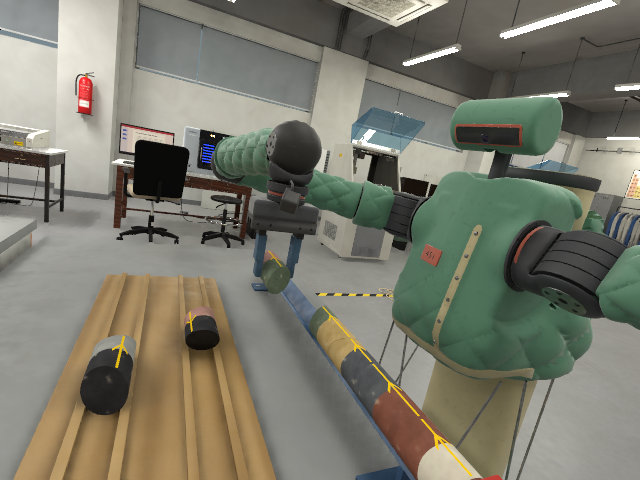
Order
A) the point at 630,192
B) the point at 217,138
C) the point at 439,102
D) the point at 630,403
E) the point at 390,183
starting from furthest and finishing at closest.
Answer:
the point at 630,192 > the point at 439,102 > the point at 390,183 > the point at 217,138 > the point at 630,403

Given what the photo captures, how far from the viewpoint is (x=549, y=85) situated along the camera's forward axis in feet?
23.122

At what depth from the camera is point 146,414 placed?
1.272ft

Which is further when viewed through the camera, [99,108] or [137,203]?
[137,203]

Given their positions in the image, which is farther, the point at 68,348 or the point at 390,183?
the point at 390,183

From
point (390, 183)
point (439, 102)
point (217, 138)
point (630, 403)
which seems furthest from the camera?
point (439, 102)

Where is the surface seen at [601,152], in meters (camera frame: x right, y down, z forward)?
(7.765, -2.414, 9.572)

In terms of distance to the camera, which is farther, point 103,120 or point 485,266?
point 103,120

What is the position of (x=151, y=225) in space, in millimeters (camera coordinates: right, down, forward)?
(-1839, -158, 3787)

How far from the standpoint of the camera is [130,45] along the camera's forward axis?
540.1 centimetres

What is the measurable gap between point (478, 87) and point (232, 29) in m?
5.559

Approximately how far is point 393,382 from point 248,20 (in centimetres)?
691.5

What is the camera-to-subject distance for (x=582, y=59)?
6.515 metres

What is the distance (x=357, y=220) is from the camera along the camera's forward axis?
1013 mm

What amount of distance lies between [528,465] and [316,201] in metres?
1.648

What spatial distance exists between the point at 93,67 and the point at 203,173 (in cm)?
243.6

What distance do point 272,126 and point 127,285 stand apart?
6.362 m

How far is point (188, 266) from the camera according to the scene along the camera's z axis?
888 millimetres

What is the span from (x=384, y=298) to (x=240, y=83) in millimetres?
4853

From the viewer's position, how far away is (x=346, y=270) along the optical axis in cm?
417.4

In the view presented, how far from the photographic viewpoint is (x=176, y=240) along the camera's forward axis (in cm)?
388.2

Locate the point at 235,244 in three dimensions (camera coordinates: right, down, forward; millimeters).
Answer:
(-1064, 57, 4369)

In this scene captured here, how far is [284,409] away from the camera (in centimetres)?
45.1
